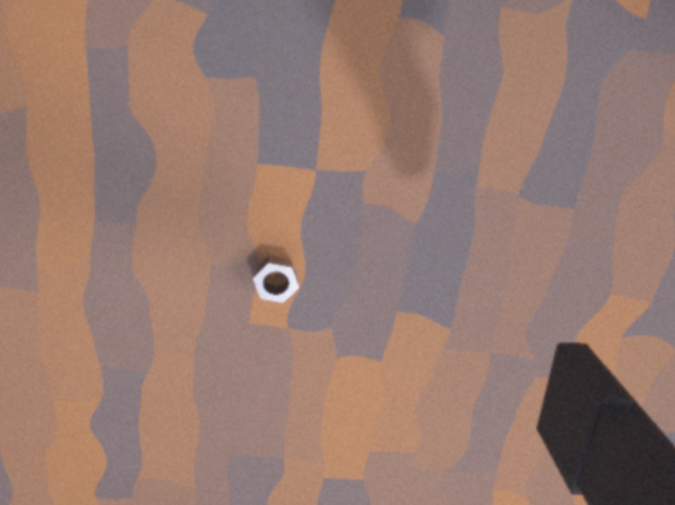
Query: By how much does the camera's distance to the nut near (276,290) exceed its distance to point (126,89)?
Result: 2.1 cm.
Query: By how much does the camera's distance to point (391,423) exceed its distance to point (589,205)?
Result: 2.4 cm.
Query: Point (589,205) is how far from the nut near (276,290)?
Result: 7.8 cm.
